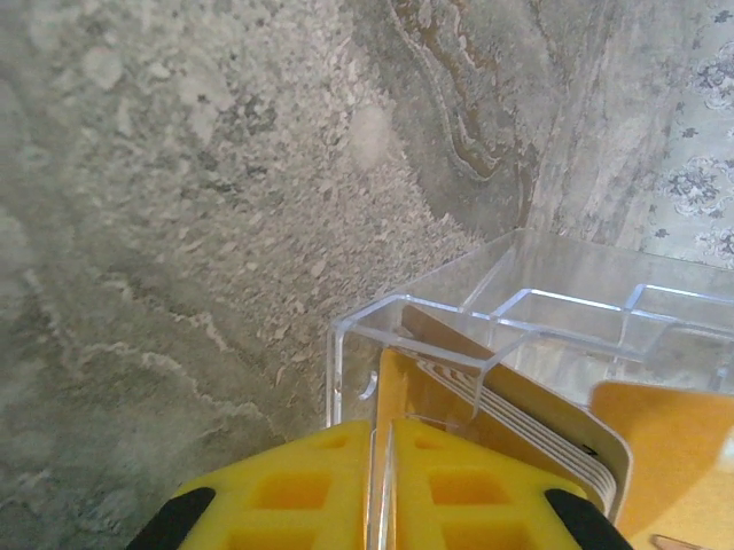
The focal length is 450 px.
Query: what is distance between the spot at pixel (182, 399) and the spot at pixel (551, 38)
A. 94 millimeters B. 150 millimeters
Result: B
Query: How far is the spot at pixel (697, 164) away from the spot at pixel (421, 363)?
A. 1071 millimeters B. 2094 millimeters C. 548 millimeters
Result: C
Query: Which has the larger depth value, the spot at pixel (134, 409) or the spot at pixel (551, 38)?
A. the spot at pixel (134, 409) B. the spot at pixel (551, 38)
Result: B
